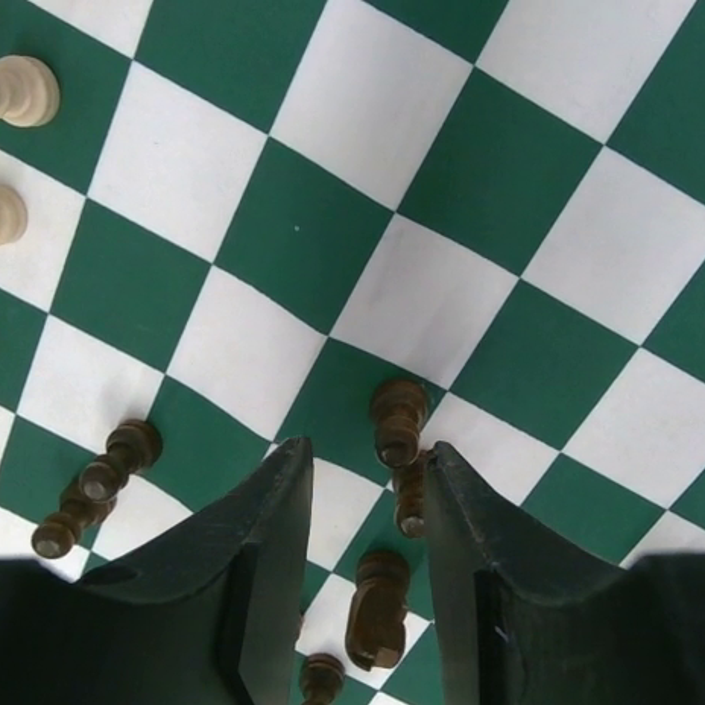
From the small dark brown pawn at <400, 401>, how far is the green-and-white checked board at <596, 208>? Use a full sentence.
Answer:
Measured point to point, the small dark brown pawn at <400, 401> and the green-and-white checked board at <596, 208> are 6.9 centimetres apart.
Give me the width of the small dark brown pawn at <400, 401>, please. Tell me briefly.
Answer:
The small dark brown pawn at <400, 401> measures 1.3 centimetres across.
